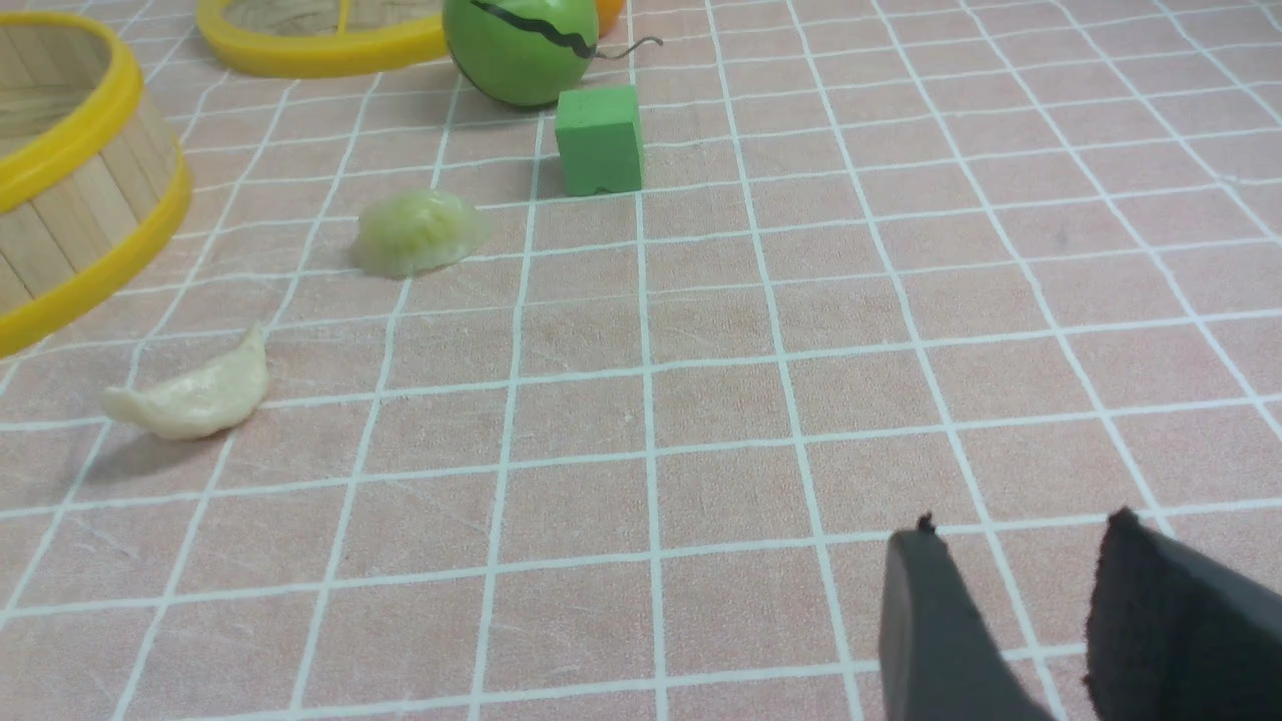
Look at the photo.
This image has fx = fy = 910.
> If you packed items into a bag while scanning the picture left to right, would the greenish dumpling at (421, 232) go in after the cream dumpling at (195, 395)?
Yes.
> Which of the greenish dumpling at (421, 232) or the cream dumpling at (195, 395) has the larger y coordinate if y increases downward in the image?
The cream dumpling.
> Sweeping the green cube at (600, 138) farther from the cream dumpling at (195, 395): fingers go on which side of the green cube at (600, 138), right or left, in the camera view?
Left.
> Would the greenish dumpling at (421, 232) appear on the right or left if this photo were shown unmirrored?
Left.
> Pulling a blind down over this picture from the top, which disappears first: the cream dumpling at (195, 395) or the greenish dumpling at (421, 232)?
The greenish dumpling.
